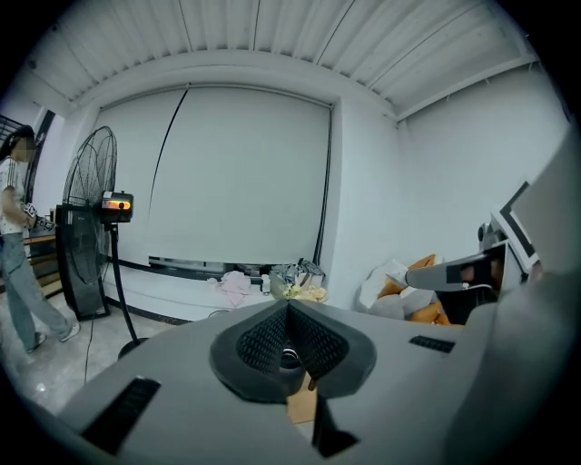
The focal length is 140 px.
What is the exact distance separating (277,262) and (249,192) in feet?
2.044

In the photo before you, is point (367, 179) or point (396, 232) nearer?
point (367, 179)

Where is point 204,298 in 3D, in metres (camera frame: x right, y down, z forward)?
(-0.641, 0.481, 0.899)

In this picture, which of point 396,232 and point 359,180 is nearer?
point 359,180

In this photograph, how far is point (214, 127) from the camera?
900mm

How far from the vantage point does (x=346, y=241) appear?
3.500ft

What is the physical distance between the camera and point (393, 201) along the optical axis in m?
1.176

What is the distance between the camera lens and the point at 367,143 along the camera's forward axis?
1046 mm

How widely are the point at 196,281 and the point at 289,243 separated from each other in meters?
0.885

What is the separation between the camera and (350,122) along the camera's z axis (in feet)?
3.244

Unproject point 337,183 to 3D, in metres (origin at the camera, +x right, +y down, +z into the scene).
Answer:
(0.398, -0.432, 1.049)

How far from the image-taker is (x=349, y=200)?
41.04 inches

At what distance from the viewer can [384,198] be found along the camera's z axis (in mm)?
1138

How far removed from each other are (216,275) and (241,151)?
1119 mm

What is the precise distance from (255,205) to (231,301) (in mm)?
765

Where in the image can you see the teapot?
(287, 355)

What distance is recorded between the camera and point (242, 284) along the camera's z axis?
1075 millimetres
